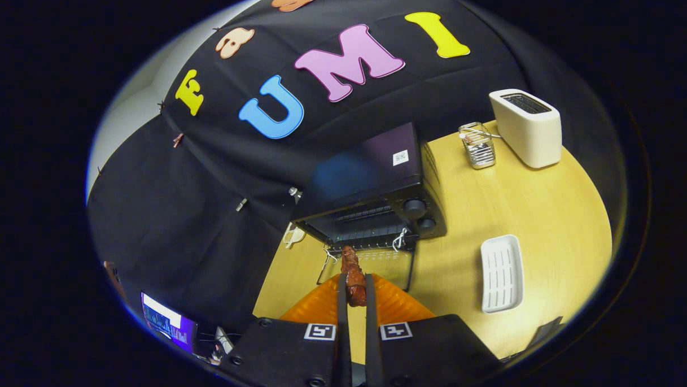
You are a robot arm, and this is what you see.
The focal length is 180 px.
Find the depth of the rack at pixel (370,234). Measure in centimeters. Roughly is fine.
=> 49 centimeters
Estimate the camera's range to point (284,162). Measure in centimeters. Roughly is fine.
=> 97 centimeters
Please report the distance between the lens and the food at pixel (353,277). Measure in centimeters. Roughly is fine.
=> 13 centimeters
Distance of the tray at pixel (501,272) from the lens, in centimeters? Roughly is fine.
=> 20 centimeters
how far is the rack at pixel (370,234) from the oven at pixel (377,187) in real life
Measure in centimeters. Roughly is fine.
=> 22 centimeters
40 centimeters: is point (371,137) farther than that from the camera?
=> Yes
